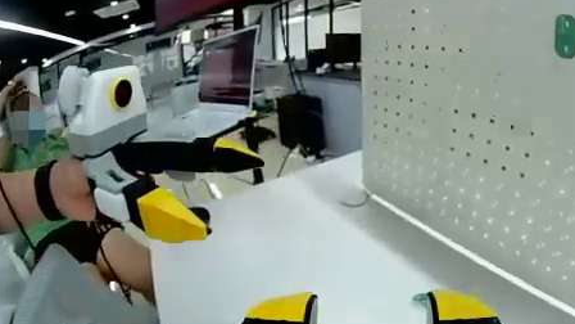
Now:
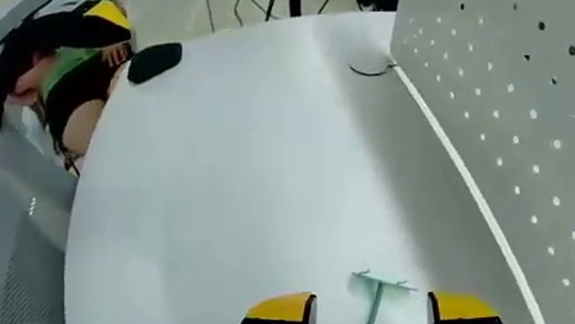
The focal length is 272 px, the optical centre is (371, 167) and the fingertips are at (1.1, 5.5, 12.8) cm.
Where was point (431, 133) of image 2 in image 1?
[423, 232]
